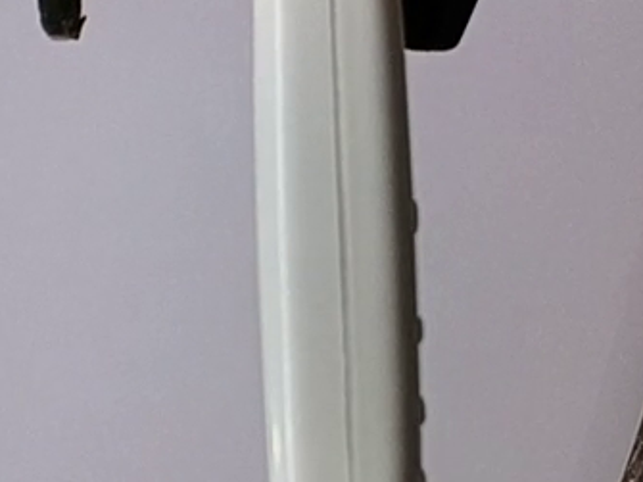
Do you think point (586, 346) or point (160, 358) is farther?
point (160, 358)

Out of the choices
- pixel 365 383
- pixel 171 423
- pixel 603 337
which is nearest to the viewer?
pixel 365 383

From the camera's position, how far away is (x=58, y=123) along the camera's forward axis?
24.53 inches

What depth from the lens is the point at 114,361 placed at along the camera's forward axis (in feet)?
1.988

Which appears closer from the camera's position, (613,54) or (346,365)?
(346,365)

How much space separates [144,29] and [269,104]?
611 millimetres

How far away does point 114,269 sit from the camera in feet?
2.001

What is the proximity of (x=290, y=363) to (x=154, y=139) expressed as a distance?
1.905 ft

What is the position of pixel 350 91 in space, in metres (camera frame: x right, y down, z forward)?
(0.003, -0.015, 0.066)

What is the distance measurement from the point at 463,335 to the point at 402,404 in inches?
20.85

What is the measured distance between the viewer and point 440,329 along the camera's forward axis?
57.9cm

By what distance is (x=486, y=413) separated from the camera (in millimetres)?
570

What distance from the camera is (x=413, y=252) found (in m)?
0.066

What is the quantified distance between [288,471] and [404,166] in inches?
1.30

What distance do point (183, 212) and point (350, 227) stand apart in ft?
1.829

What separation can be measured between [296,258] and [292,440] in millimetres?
18

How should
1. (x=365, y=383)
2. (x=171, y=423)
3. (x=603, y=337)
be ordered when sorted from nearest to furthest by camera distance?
(x=365, y=383) → (x=603, y=337) → (x=171, y=423)

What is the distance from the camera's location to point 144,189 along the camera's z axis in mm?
611

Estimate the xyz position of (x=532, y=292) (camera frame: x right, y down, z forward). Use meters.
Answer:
(0.190, 0.045, 0.571)

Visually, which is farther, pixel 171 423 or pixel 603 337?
pixel 171 423

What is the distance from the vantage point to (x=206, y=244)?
1.977ft

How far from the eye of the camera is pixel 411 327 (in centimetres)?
6.6

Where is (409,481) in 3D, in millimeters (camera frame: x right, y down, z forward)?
(9, 24, 64)
